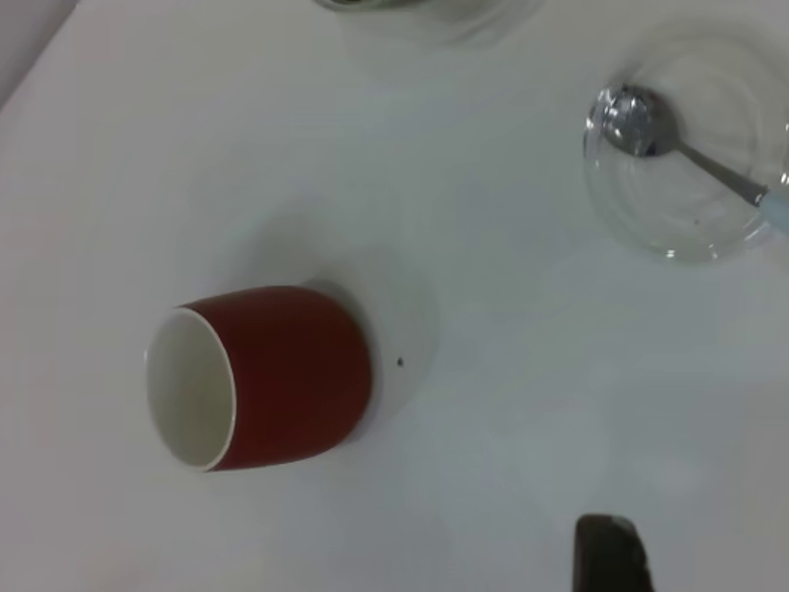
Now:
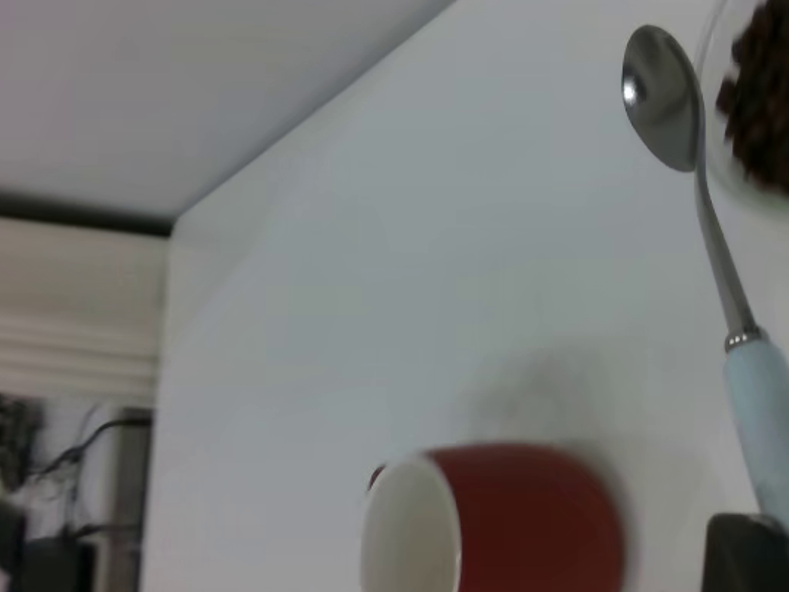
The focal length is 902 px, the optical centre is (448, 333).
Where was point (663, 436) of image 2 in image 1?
[368, 243]
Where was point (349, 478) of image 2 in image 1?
[141, 412]
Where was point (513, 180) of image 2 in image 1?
[199, 100]
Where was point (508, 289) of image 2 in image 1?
[224, 188]
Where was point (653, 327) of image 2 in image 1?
[337, 167]
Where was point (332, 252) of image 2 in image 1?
[62, 228]
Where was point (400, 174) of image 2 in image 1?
[103, 134]
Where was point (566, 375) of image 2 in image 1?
[288, 234]
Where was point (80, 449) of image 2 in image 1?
out of view
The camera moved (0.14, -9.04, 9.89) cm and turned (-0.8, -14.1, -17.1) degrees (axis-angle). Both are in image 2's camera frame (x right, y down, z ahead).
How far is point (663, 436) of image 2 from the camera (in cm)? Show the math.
In image 1: (368, 243)
Lens distortion: small
Without the rotation = (368, 243) rotated by (0.8, 14.1, 17.1) degrees = (621, 243)
Disparity in y = 243 - 436 = -193 px
Pixels from centre = 243 - 333 = -90 px
Depth = (focal length * move down - pixels from centre * move ahead) / disparity = (902 * (-9.04) - (-90) * 9.89) / (-193) = (-8154.08 - (-890.1)) / (-193) = -7263.98 / (-193) = 37.6 cm
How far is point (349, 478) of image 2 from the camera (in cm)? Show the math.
In image 1: (141, 412)
Lens distortion: small
Without the rotation = (141, 412) rotated by (0.8, 14.1, 17.1) degrees = (364, 339)
Disparity in y = 339 - 478 = -139 px
Pixels from centre = 339 - 333 = 6 px
Depth = (focal length * move down - pixels from centre * move ahead) / disparity = (902 * (-9.04) - 6 * 9.89) / (-139) = (-8154.08 - 59.34) / (-139) = -8213.42 / (-139) = 59.1 cm
